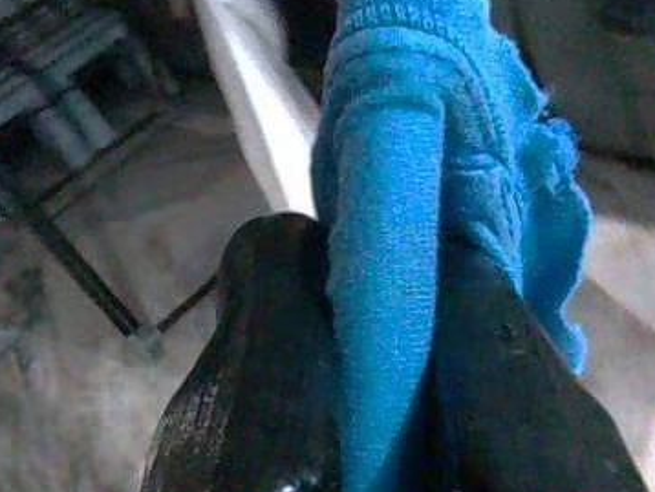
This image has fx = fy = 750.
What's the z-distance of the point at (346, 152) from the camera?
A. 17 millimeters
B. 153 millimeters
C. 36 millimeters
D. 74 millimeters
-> D
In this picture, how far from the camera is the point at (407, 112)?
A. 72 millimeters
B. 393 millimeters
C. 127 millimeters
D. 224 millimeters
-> A
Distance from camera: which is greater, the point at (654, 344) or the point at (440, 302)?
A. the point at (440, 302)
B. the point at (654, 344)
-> B
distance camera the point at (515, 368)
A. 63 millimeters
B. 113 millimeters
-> A
